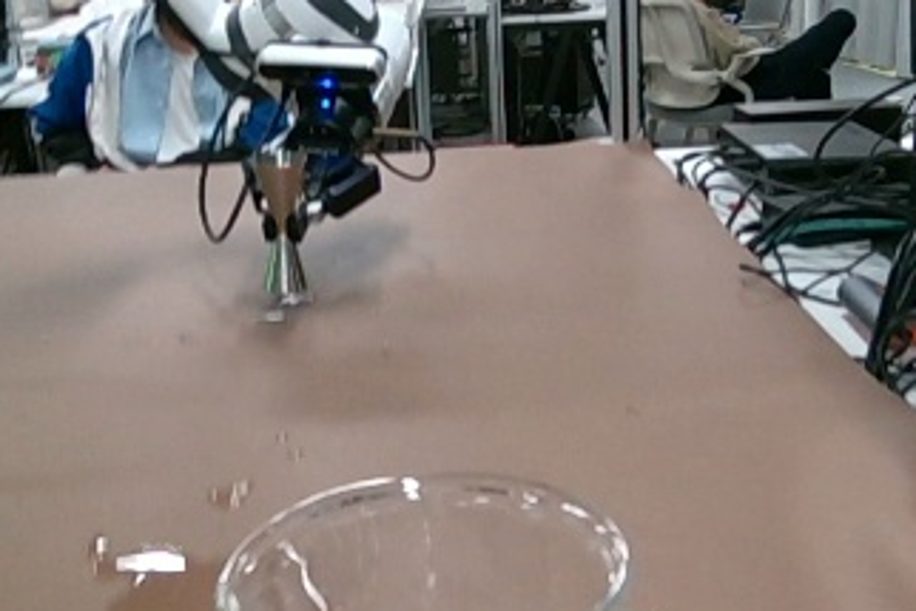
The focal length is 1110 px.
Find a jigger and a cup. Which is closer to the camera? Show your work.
Jigger: at (280, 166), depth ≈ 94.9 cm
Cup: at (445, 606), depth ≈ 16.9 cm
Compare the depths: 16.9 < 94.9
Closer: cup
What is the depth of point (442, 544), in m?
0.169
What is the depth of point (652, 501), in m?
0.621
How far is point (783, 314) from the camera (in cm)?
90.8
